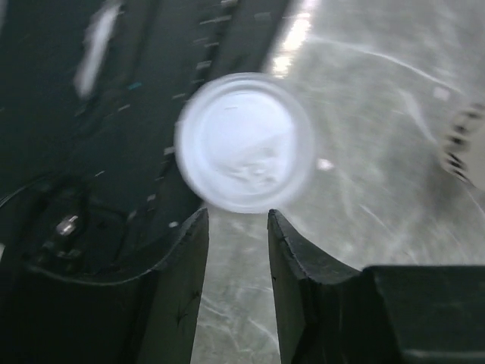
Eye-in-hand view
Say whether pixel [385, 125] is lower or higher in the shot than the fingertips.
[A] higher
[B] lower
A
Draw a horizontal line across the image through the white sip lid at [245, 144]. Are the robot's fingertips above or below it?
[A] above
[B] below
B
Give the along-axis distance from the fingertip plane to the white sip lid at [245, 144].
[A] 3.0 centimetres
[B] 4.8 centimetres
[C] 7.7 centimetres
C
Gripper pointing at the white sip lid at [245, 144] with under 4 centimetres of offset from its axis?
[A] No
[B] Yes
B
